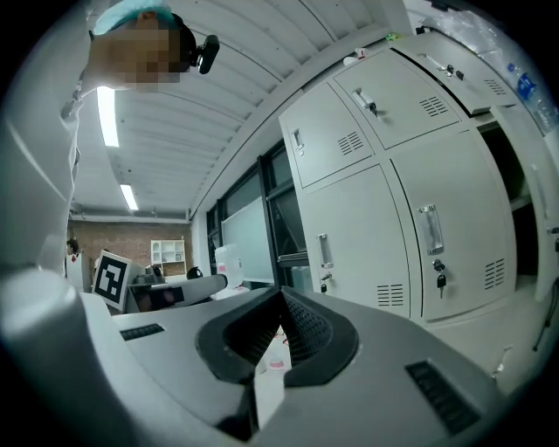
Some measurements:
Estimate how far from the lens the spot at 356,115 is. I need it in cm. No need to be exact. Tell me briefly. The range from the camera to the spot at 356,115 is 32 cm.
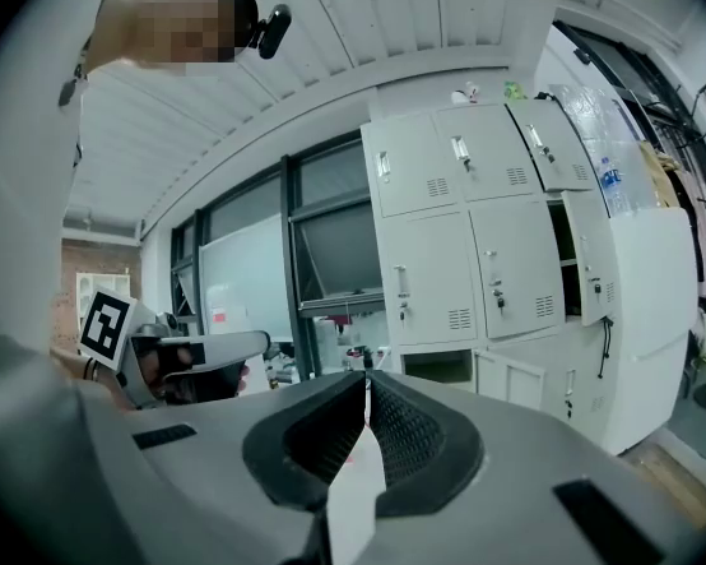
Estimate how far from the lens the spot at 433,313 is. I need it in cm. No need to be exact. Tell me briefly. The range from the camera to the spot at 433,313 is 58 cm.
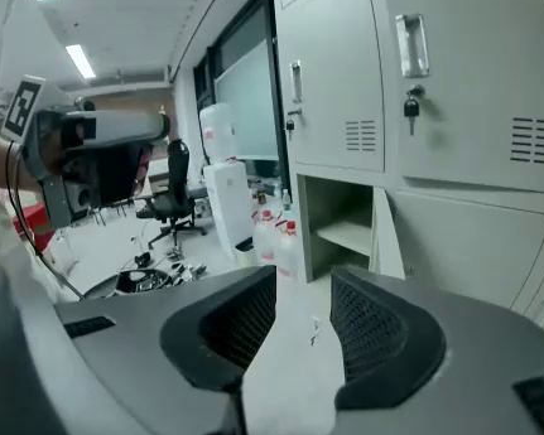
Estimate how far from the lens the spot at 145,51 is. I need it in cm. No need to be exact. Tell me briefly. The range from the camera to the spot at 145,51 is 229 cm.
